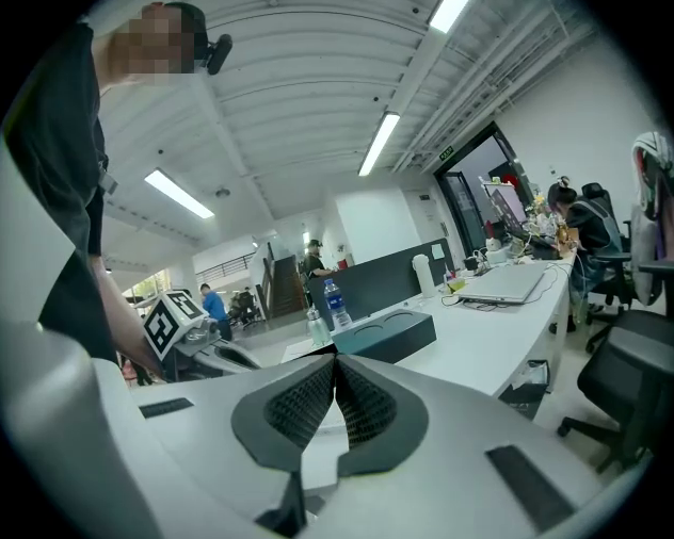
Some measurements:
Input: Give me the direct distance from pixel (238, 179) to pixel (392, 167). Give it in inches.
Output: 116.2
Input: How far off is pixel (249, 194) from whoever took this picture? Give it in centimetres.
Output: 249.8
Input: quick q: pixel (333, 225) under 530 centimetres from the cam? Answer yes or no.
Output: Yes
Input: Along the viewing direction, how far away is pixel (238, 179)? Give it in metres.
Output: 2.059
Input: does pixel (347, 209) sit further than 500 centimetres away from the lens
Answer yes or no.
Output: No
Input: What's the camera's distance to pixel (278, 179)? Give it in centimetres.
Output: 242.7
